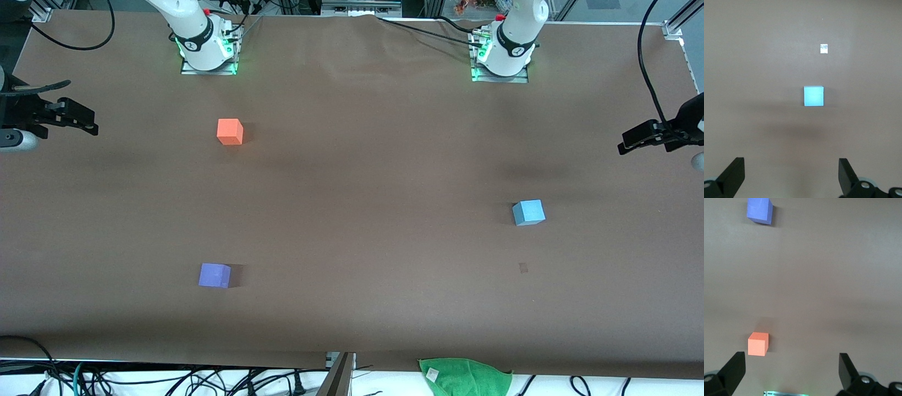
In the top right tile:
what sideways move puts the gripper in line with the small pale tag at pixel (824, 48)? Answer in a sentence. Laterally, the small pale tag at pixel (824, 48) lies away from the gripper tips by 83 millimetres right.
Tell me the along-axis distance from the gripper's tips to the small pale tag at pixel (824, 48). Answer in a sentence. The gripper's remaining advance to be level with the small pale tag at pixel (824, 48) is 390 millimetres.
